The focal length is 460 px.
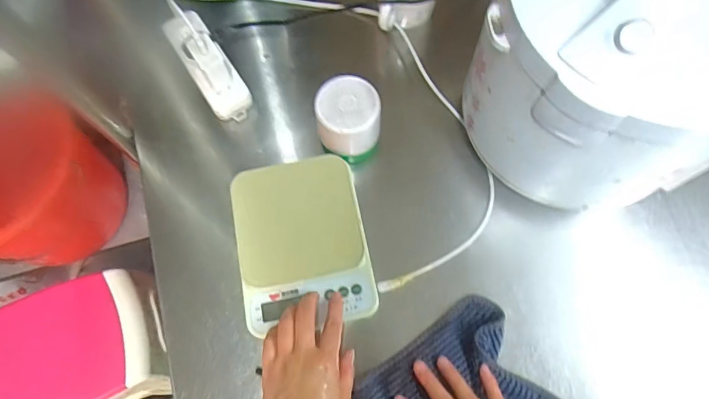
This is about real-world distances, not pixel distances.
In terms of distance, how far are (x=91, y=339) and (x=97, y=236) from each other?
0.709 feet

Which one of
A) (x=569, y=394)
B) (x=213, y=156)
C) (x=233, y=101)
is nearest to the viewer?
(x=569, y=394)

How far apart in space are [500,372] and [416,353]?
0.091 metres

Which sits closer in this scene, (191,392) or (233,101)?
(191,392)

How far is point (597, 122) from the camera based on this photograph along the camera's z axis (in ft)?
1.185

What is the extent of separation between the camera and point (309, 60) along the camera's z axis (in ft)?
2.904

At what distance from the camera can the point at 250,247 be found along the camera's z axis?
1.698 feet

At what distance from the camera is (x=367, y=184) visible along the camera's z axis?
650mm

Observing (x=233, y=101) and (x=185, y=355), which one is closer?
(x=185, y=355)

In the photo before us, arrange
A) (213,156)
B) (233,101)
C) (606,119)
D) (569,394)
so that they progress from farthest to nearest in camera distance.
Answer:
(213,156) > (233,101) > (569,394) > (606,119)

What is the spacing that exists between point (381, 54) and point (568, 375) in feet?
1.571

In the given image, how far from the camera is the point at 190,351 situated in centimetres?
50.6

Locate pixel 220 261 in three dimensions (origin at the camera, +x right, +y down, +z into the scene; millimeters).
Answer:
(-155, 72, 532)

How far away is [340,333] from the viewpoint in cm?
46.4

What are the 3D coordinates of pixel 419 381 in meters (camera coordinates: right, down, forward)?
(0.068, 0.190, 0.478)

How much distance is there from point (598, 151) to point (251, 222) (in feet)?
1.175

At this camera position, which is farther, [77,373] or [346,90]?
[77,373]

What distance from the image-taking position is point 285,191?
531mm

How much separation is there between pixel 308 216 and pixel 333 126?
10.8 centimetres

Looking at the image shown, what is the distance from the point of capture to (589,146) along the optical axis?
390mm

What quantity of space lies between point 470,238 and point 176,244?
34.4 centimetres

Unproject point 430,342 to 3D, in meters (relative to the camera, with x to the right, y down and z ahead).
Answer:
(0.083, 0.157, 0.500)

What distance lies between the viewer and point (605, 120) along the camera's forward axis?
35.4 cm
